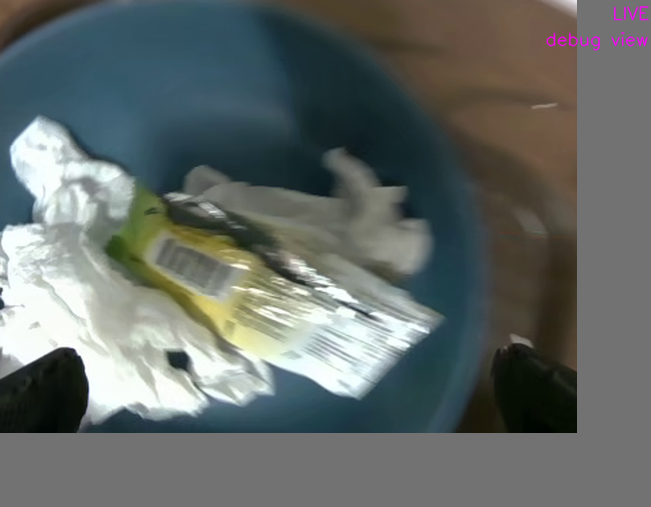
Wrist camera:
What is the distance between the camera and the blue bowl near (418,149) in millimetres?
176
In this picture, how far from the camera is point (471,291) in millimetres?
173
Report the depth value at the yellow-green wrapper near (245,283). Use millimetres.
154
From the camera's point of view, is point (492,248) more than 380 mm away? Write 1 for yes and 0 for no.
0
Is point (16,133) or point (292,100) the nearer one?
point (16,133)
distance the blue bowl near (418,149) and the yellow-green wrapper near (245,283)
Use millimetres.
87
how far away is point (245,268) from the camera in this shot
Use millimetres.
152
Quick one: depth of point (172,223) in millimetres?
153
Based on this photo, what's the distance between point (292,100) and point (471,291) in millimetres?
107
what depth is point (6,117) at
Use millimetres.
147
